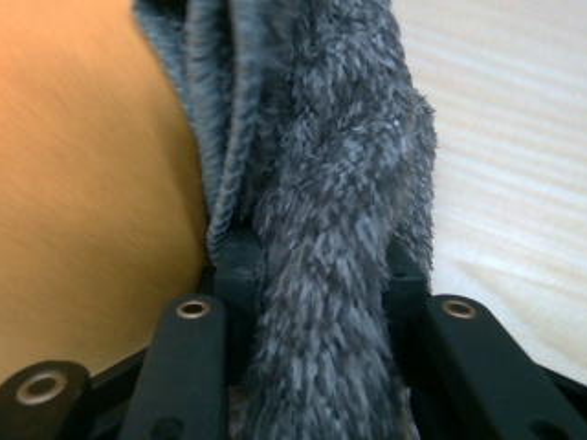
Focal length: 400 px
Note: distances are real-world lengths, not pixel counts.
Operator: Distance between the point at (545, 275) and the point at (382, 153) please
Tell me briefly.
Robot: Estimated: 106 mm.
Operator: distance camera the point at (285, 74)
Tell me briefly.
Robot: Around 91 mm.
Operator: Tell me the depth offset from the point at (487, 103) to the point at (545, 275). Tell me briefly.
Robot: Around -36 mm, I think.
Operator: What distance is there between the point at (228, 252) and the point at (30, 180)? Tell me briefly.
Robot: Around 50 mm, point to point.
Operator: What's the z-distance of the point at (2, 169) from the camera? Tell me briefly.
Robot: Roughly 84 mm from the viewpoint.
